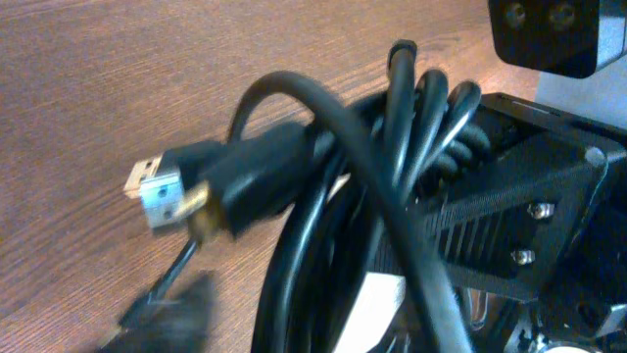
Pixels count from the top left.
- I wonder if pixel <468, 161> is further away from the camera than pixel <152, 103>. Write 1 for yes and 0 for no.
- 0
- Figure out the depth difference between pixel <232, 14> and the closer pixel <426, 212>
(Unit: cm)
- 19.2 cm
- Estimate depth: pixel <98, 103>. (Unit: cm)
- 23.1 cm
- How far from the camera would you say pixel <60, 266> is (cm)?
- 20.3 cm
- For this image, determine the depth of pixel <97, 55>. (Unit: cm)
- 23.7 cm
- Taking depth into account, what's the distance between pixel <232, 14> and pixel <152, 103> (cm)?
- 12.0 cm
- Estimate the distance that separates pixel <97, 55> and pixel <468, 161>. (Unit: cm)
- 26.5 cm
